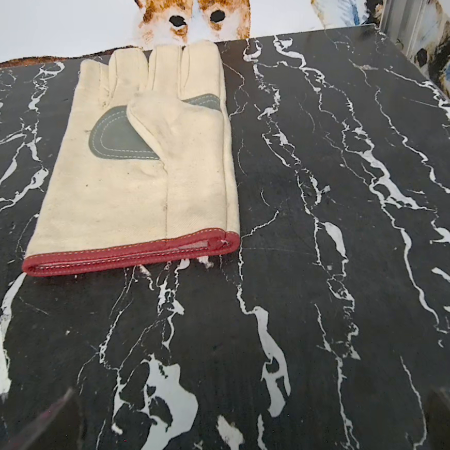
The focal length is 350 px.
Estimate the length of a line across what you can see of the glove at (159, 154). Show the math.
Actual size ≈ 13.1 cm
Edge pixels: (54, 165), (230, 148)
Size in the image = √((230 − 54)² + (165 − 148)²) = 177 px
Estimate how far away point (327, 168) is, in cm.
26.7
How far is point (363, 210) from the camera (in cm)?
24.0
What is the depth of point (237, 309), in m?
0.195
